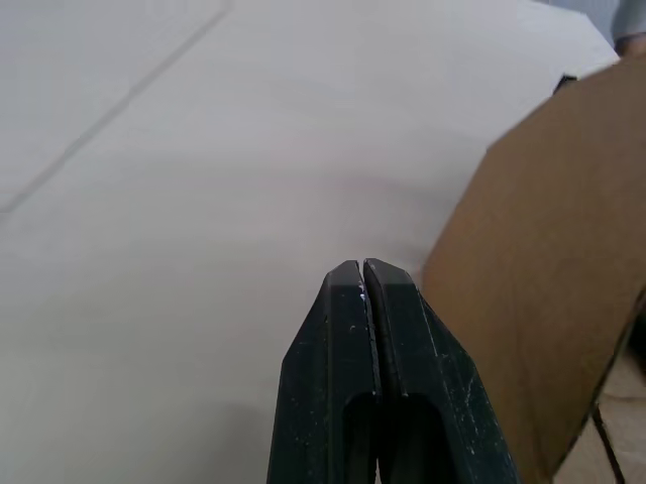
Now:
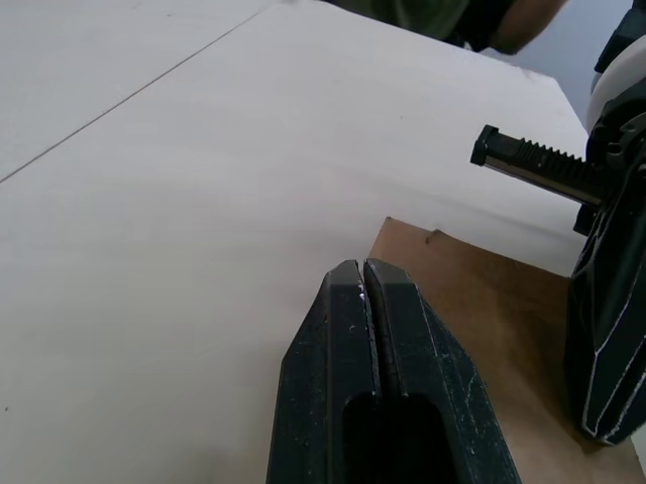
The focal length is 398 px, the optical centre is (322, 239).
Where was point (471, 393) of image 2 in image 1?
on the gripper
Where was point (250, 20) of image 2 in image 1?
out of view
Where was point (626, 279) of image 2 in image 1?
out of view
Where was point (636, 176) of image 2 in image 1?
out of view
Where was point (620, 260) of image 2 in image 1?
out of view
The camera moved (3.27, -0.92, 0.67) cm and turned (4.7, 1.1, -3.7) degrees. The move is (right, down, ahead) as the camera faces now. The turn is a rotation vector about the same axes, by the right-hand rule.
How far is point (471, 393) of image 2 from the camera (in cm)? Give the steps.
Same point in image 1: it moves with the camera, so can't triangulate
Depth ≈ 6.0 cm
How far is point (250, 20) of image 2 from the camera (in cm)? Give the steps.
Same point in image 1: out of view, so can't triangulate
Depth ≈ 44.5 cm
